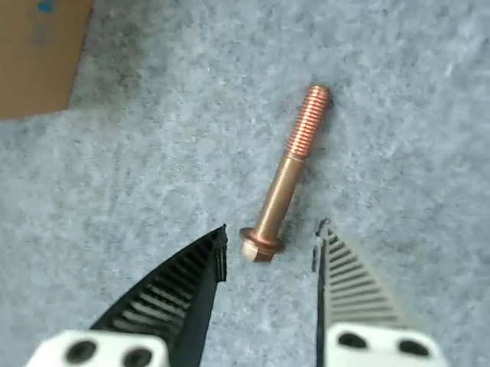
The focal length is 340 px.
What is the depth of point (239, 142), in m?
0.15
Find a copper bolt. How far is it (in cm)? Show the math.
Location: (285, 175)
Opposite edges: (255, 261), (305, 97)
Apparent size = √((305 - 255)² + (261 - 97)²) = 171 px
True size ≈ 7.3 cm
Depth = focal length × true size / apparent size = 340 × 7.3 / 171 = 14.5 cm
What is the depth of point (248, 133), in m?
0.15
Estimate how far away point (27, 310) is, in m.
0.22
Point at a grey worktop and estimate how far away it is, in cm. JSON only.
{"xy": [429, 114], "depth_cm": 12.9}
